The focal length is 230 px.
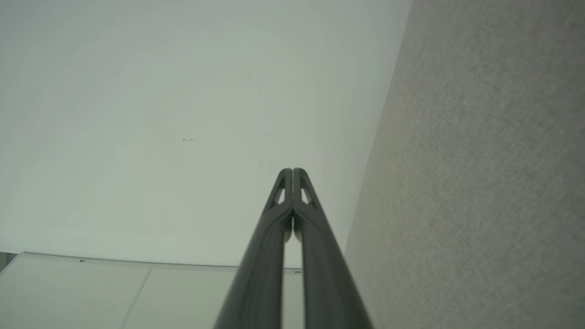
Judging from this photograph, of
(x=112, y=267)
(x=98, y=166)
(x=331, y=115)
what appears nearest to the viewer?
(x=331, y=115)

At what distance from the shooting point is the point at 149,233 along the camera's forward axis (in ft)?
2.450

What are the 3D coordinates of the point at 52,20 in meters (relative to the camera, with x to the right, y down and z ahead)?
(-0.518, -0.309, 0.445)

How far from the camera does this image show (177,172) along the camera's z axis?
24.69 inches

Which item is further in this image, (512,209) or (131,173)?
(131,173)

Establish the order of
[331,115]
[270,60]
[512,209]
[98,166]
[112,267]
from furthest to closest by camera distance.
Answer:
[112,267] → [98,166] → [331,115] → [270,60] → [512,209]

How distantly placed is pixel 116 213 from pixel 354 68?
82.3cm

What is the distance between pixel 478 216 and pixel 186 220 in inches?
29.84

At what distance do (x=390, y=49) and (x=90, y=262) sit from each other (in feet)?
3.947

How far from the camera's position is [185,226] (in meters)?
0.736

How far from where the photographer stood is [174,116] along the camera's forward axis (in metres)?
0.545

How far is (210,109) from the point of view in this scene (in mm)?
537

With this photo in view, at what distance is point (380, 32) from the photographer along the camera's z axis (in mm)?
457

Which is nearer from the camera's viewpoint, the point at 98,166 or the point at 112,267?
the point at 98,166

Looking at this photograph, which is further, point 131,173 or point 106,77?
point 131,173

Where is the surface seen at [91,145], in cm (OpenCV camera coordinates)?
(-54.2, -4.6, 58.5)

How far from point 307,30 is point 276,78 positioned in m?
0.116

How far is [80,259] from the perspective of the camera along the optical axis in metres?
0.811

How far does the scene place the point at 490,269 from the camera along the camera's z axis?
0.145 meters

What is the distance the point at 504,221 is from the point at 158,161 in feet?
2.270

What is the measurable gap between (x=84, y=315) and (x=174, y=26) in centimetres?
89.4

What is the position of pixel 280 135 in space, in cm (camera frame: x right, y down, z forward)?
(-2.8, -7.0, 56.5)

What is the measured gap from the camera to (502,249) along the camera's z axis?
137mm
